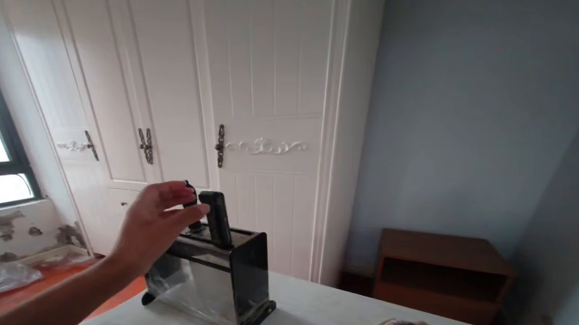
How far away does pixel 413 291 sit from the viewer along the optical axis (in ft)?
3.875

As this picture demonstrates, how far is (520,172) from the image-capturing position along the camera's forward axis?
1.283 meters

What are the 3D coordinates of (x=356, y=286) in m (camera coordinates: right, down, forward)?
(0.427, 1.024, 1.565)

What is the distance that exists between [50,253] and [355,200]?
235.3cm

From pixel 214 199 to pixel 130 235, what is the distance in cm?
10.8

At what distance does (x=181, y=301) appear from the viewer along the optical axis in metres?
0.380

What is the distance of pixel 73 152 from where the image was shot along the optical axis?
1545 millimetres

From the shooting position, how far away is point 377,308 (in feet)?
1.460

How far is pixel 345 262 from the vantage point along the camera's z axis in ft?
5.176

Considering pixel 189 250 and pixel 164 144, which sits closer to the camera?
pixel 189 250

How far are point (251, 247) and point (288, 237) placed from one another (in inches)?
29.40

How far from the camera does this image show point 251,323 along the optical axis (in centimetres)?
34.2

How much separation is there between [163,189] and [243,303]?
0.240m

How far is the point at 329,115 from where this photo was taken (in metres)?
0.940

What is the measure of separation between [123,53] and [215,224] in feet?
4.376

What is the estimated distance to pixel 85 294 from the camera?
18.6 centimetres

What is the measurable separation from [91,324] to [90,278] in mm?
323

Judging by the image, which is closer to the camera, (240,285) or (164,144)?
(240,285)

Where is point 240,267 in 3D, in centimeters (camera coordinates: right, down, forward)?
(-6.4, 18.3, 32.2)

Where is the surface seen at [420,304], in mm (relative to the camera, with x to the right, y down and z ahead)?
(619, 874, 1180)
